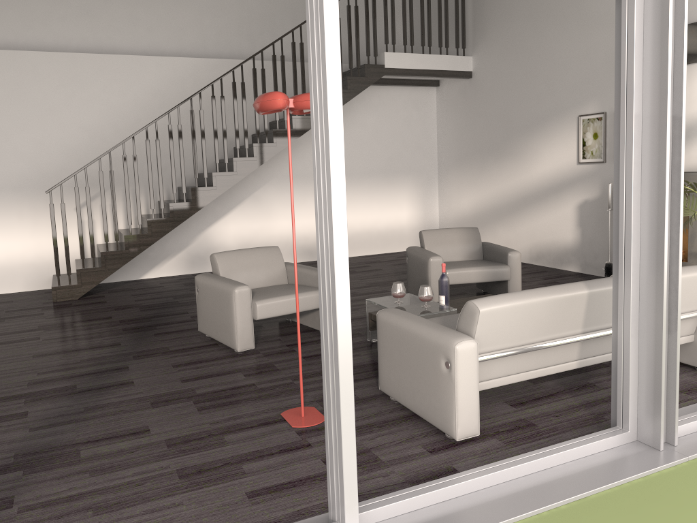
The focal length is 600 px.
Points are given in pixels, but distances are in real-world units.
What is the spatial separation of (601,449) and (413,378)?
97 centimetres

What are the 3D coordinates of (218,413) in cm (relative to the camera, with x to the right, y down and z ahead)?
(-76, 102, 353)

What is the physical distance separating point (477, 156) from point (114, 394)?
6698 mm

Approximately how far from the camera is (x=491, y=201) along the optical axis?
896 cm

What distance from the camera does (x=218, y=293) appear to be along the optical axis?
4781 millimetres

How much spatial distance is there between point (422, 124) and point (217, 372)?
673 centimetres

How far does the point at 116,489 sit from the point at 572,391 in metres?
2.58

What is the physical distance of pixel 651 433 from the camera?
9.39 feet

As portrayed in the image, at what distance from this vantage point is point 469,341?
9.70ft

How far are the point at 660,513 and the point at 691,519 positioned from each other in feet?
0.35

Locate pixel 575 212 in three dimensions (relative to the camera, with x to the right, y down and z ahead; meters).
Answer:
(2.82, -0.31, 7.48)

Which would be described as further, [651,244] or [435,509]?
[651,244]

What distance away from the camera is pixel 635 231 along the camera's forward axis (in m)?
2.81

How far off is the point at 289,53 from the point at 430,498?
8642mm

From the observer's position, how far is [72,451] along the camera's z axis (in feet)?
10.2

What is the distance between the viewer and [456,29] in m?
8.94

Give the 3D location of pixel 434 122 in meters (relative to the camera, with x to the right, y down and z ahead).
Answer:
(1.44, -1.92, 10.06)

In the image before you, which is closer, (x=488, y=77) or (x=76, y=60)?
(x=76, y=60)

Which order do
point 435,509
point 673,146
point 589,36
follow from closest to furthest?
point 435,509 < point 673,146 < point 589,36

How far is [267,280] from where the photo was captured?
5365 mm

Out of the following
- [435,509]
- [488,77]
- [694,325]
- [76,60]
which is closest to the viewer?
[435,509]

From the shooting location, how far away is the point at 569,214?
757cm

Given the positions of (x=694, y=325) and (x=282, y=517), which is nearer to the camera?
(x=282, y=517)
